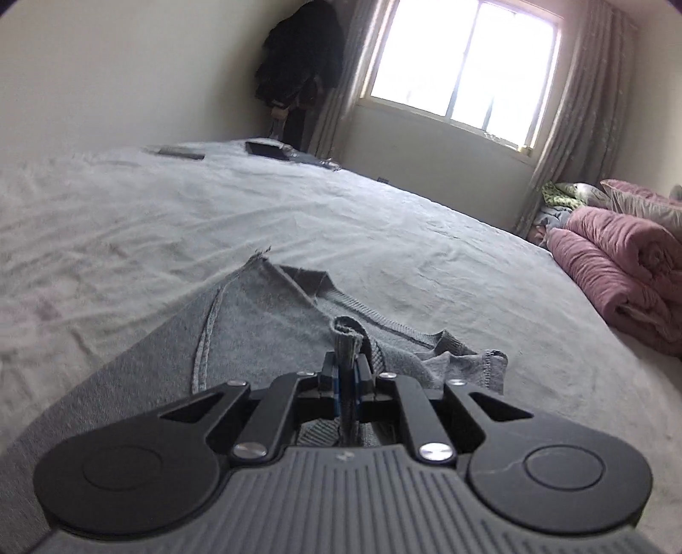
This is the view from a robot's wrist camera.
range to the spot at column 569, row 367: 0.35 m
the spot at column 211, row 234 distance from lens: 0.41 m
the spot at column 569, row 367 to the spot at column 541, row 349 straight line: 0.05 m
the spot at column 138, row 204 depth value: 0.44 m
the spot at column 518, row 45 distance to camera: 1.71 m
